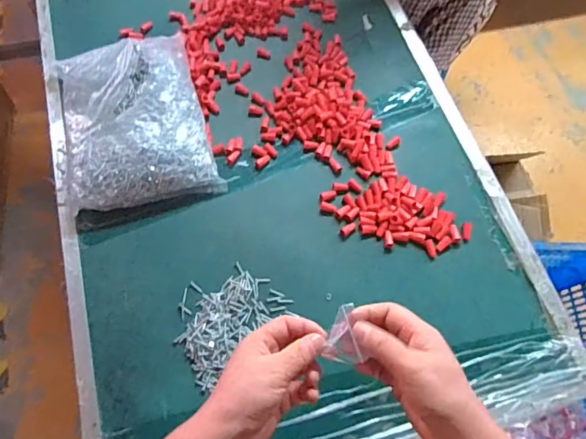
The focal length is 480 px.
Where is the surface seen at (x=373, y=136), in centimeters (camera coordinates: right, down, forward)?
(11.8, -12.6, 71.7)

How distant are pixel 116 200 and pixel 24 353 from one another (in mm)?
880

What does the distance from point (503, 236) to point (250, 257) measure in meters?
0.348

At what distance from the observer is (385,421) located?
1.914 ft

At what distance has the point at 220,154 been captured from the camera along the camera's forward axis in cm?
68.8

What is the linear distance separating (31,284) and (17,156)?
17.69 inches

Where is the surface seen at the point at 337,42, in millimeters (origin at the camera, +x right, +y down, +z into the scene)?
(72, -295, 778)

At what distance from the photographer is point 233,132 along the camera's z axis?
704mm

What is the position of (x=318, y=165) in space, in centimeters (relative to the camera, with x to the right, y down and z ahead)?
(3.6, -8.1, 70.0)

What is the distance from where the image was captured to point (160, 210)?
66.2 cm

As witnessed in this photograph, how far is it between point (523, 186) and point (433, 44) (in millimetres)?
583

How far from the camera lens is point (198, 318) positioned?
0.605 meters

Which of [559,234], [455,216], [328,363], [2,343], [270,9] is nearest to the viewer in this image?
[328,363]

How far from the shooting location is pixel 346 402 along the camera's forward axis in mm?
591

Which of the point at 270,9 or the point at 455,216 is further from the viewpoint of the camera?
the point at 270,9

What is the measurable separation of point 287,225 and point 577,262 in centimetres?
91.1

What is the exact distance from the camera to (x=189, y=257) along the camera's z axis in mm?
637

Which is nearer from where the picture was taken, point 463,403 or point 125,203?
point 463,403

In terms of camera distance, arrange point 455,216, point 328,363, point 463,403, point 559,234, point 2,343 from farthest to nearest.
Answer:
1. point 559,234
2. point 2,343
3. point 455,216
4. point 328,363
5. point 463,403

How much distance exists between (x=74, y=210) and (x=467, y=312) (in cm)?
53.5

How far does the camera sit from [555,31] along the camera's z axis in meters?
1.827

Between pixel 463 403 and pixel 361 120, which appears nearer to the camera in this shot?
pixel 463 403

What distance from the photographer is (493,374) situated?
0.616 m
